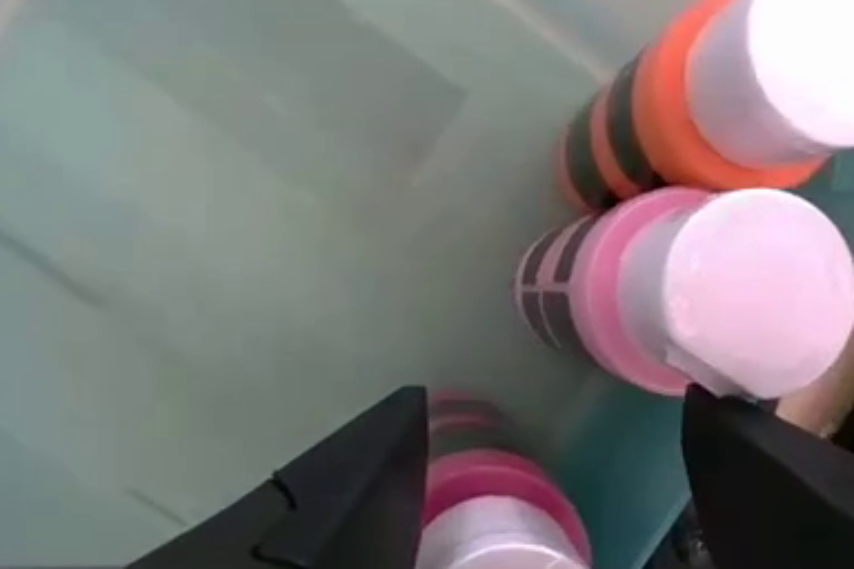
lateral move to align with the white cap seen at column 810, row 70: right 28 mm
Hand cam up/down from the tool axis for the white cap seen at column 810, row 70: up
